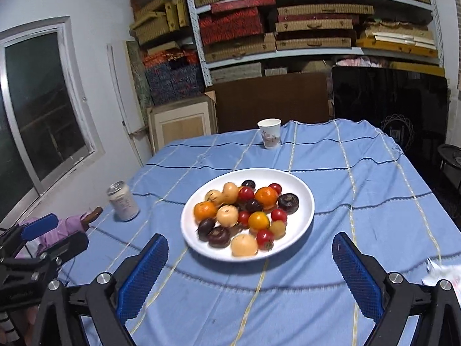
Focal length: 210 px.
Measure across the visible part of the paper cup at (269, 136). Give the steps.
True size ≈ 10.3 cm
Opposite edges: (269, 118), (269, 149)
Apparent size = 149 - 118 = 31 px
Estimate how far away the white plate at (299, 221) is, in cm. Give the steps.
True size ≈ 25.1 cm
Opposite edges: (181, 225), (314, 205)
Apparent size = √((314 - 181)² + (225 - 205)²) = 134 px
Distance = focal length × true size / apparent size = 210 × 25.1 / 134 = 39.3 cm
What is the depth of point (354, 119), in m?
1.25
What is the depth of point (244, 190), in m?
0.39
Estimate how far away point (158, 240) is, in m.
0.10
